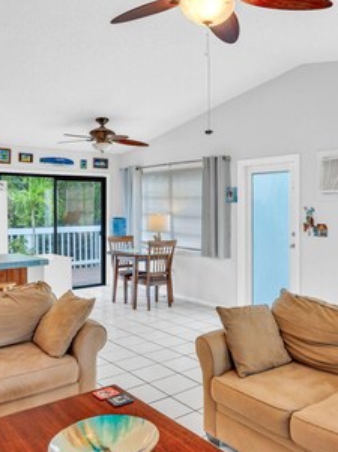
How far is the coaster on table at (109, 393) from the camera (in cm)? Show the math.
Edge pixels: (93, 396), (121, 390)
Physical span ≈ 14.2 cm
Span in the image = √((121 − 93)² + (396 − 390)²) = 29 px
Focal length ≈ 460 px
Depth = focal length × physical span / span in the image = 460 × 14.2 / 29 = 225.2 cm
